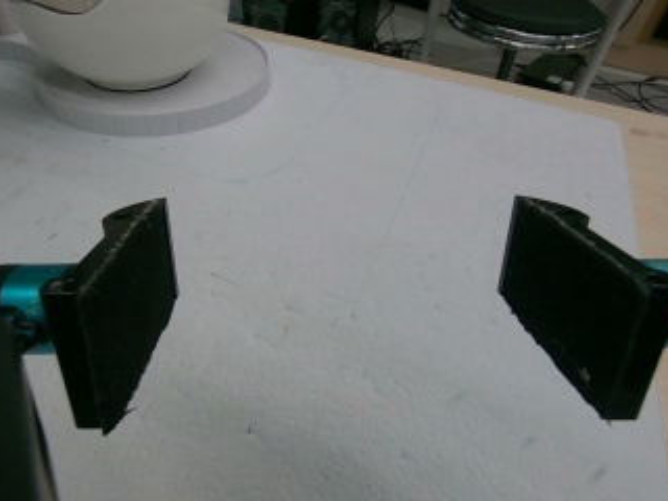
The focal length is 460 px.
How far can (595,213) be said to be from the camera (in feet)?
0.850

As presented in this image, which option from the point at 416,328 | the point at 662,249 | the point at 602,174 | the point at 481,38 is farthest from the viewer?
the point at 481,38

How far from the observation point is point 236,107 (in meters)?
0.302

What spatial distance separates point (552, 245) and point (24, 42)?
16.03 inches

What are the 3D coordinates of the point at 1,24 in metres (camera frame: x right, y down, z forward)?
(-0.266, -0.182, 0.342)

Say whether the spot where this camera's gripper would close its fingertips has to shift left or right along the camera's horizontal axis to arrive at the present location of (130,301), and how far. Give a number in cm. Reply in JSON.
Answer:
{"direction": "left", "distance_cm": 4.0}

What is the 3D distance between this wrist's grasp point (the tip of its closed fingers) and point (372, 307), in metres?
0.088

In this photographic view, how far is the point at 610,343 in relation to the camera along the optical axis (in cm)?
8.1

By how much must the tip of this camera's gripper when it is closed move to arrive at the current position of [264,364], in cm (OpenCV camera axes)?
(-2.8, 3.7, 6.0)

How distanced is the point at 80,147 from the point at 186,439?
200mm

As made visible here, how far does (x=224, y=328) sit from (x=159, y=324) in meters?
0.084

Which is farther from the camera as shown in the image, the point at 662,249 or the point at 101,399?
the point at 662,249

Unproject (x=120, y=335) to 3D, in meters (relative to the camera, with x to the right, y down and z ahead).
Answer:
(-0.039, 0.016, 0.081)

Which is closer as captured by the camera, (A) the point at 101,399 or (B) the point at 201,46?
(A) the point at 101,399

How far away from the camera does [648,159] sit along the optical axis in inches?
12.23

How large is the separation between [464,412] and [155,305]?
0.394 feet

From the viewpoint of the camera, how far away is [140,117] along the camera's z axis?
271mm

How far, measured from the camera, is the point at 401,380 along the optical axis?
0.569 ft

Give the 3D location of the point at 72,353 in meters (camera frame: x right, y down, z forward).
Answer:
(-0.042, 0.017, 0.070)

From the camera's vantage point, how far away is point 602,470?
157 mm

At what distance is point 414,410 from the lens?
0.165 meters

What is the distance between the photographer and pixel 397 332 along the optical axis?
0.189 metres

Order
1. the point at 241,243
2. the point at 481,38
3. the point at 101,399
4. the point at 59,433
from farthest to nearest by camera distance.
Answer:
1. the point at 481,38
2. the point at 241,243
3. the point at 59,433
4. the point at 101,399

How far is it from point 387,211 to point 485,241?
0.052 metres

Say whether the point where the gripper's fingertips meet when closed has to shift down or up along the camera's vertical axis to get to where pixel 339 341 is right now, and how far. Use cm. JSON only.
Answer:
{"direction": "down", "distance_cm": 3.0}

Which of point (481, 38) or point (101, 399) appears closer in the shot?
point (101, 399)

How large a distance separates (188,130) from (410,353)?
0.650 feet
